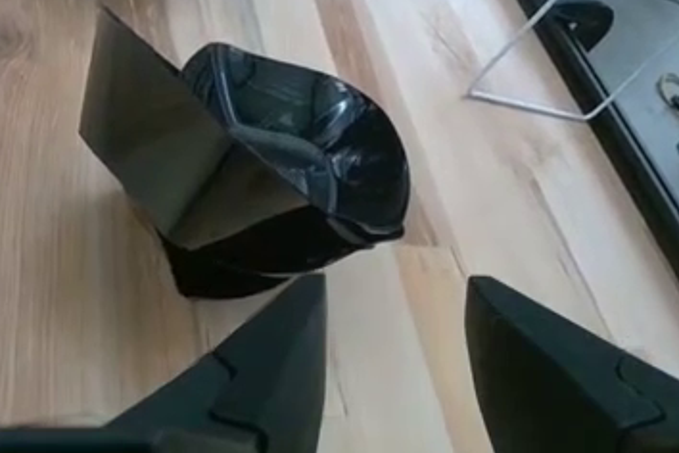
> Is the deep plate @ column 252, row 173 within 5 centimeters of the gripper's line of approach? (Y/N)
Y
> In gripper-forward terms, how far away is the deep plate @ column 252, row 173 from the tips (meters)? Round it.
0.06 meters
